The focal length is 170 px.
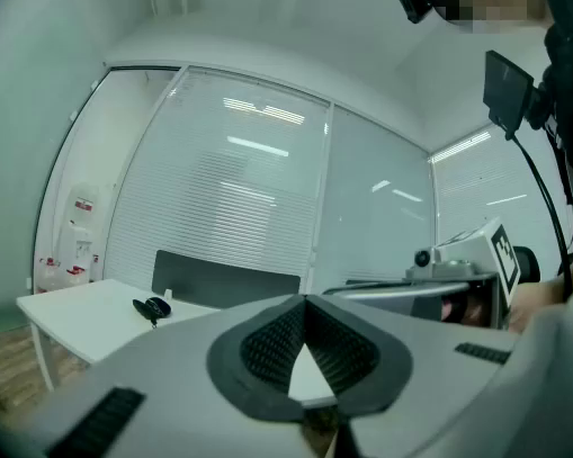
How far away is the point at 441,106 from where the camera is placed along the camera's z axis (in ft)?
3.87

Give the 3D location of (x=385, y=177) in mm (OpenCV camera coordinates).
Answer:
(781, -404, 1170)

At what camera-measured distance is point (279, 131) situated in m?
1.02

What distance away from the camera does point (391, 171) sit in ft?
3.91

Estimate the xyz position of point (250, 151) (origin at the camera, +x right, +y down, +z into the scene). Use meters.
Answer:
(-0.225, -0.468, 0.964)

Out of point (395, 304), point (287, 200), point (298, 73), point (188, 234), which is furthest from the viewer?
point (298, 73)

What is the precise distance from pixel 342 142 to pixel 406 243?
36.90 inches

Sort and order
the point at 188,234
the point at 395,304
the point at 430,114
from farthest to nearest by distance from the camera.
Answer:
the point at 430,114
the point at 188,234
the point at 395,304

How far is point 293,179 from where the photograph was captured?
1001 millimetres

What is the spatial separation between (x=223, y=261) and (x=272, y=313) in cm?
85.1

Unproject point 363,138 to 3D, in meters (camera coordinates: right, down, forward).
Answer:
(0.606, -0.720, 1.163)

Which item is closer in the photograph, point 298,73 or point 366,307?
point 366,307

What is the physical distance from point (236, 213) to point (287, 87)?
3.434 ft

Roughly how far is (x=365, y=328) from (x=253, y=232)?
880 millimetres

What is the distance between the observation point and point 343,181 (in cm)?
107.5

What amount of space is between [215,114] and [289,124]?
0.51 m

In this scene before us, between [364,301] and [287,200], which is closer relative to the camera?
[364,301]

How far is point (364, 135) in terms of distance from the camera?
1.17 metres

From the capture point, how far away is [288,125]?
3.410ft

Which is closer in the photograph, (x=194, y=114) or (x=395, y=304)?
(x=395, y=304)

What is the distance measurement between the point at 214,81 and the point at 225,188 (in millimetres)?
883

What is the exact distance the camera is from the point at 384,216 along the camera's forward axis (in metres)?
1.12

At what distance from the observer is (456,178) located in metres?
1.11
